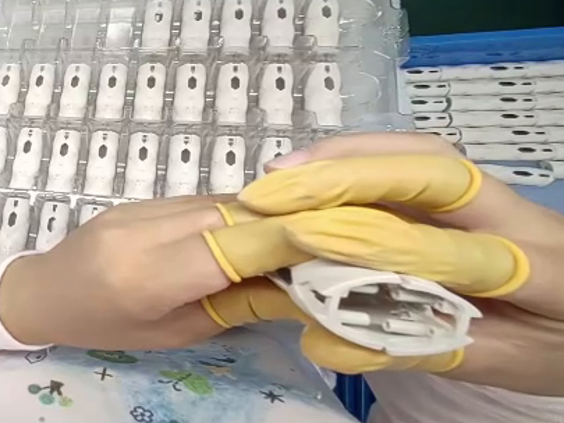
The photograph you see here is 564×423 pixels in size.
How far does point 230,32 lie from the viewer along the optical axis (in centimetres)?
43.2

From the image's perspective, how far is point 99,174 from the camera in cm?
37.6

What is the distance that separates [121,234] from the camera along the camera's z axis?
15.6cm

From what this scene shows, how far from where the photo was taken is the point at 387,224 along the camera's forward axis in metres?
0.14

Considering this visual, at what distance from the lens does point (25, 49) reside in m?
0.37

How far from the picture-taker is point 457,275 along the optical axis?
149 millimetres

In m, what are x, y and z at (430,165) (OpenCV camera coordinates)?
(0.035, -0.018, 0.161)

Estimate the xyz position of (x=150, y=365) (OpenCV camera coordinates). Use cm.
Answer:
(-6.3, 11.4, 26.3)

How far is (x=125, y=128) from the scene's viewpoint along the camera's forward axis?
15.34 inches

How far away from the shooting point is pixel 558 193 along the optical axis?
2.436ft

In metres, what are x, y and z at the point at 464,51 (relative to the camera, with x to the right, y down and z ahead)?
(0.196, -0.259, 0.713)

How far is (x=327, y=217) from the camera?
0.13m
